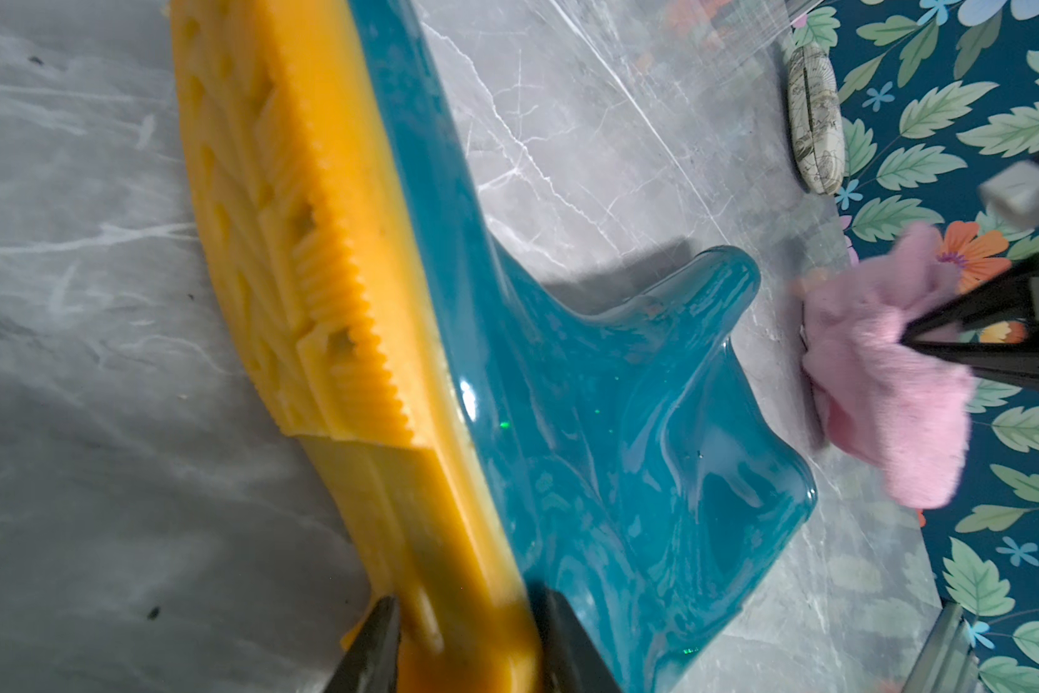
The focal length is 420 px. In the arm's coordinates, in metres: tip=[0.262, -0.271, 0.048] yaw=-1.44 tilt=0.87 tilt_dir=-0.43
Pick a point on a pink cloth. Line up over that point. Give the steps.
Pink cloth: pixel (893, 397)
Going straight down, the gripper lands at: (477, 613)
Error right in the image ≈ 0.319 m
Error up in the image ≈ 0.076 m
Image right, in the arm's axes = (cos(yaw), sin(yaw)) = (cos(-1.44), sin(-1.44)) = (0.130, -0.991)
Image up, in the arm's axes = (-sin(yaw), cos(yaw)) = (0.991, 0.130)
Move = error right × image right + error up × image up = 0.319 × (0.130, -0.991) + 0.076 × (0.991, 0.130) = (0.117, -0.306) m
Target = tip + move = (0.262, -0.271) + (0.117, -0.306) = (0.379, -0.577) m
Distance to move = √(0.117² + (-0.306)²) = 0.328 m
Lined up already (within 0.02 m)? 0.328 ≥ 0.02, so no
